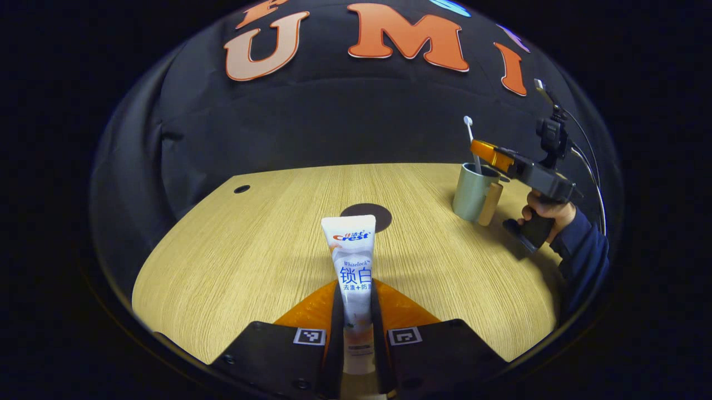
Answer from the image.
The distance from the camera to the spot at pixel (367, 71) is 38.9cm.
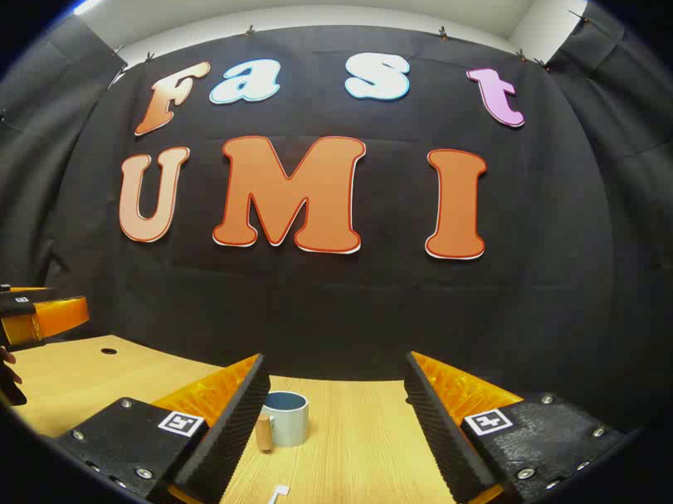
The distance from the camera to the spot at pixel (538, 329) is 53.9cm.
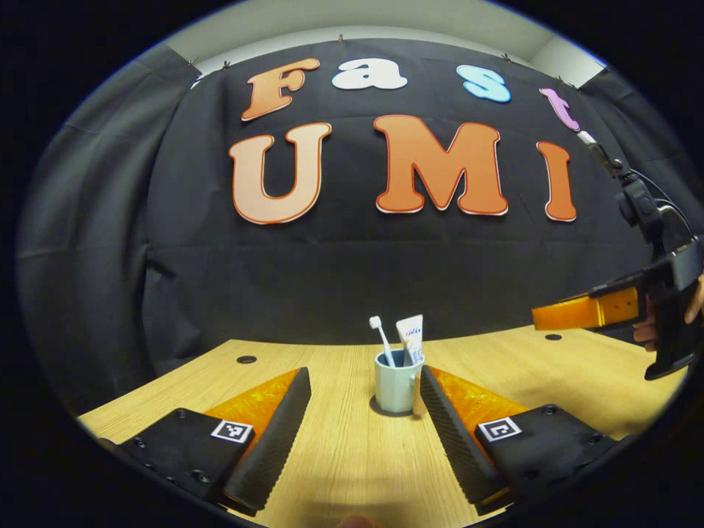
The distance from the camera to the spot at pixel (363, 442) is 23.7cm.
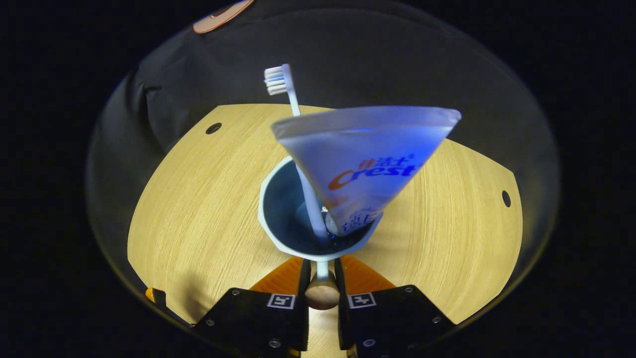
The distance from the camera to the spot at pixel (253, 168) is 33.3cm.
